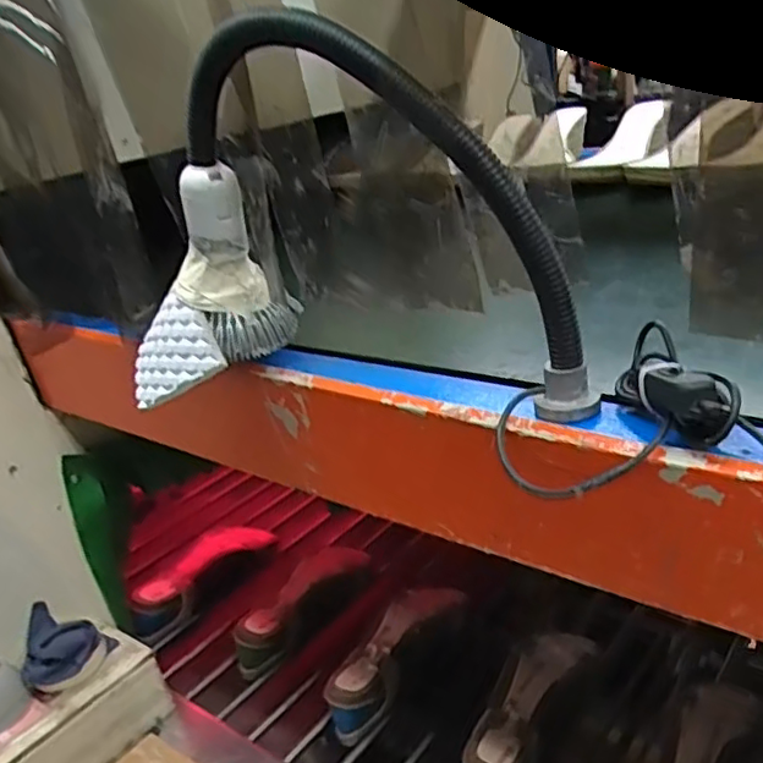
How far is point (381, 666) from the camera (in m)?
0.903
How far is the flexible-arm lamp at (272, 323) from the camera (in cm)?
43.5
